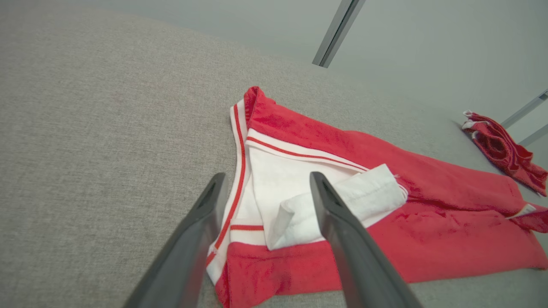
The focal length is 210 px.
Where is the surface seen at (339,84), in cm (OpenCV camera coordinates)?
(11.5, -13.9, 36.7)

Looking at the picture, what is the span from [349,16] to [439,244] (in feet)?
2.201

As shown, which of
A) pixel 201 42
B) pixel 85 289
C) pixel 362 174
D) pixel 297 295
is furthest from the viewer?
pixel 201 42

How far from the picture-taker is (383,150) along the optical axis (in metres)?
0.228

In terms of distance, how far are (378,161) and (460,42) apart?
0.818 m

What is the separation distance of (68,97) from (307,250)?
23.6 cm

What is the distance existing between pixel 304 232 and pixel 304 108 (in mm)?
177

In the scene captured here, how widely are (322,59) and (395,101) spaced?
390 mm

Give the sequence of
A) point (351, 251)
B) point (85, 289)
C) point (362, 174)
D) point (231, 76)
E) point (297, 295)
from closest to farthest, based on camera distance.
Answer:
point (351, 251) → point (85, 289) → point (297, 295) → point (362, 174) → point (231, 76)

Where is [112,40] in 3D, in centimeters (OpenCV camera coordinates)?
(-20.0, -15.3, 24.9)

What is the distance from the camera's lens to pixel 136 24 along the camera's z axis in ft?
0.994

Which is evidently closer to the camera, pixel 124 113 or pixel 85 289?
pixel 85 289

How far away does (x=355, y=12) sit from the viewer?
1.987ft

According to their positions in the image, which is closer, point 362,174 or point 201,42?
point 362,174

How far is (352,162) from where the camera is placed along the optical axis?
0.675 ft

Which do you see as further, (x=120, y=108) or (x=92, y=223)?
(x=120, y=108)

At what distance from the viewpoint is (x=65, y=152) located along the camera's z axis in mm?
145

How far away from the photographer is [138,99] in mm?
195

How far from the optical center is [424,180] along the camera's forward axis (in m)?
0.226

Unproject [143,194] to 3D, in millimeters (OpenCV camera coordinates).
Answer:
(-92, 22, 145)

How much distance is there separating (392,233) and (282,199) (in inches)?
4.21

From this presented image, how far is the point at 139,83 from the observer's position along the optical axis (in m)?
0.210

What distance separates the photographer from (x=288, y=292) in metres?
0.135
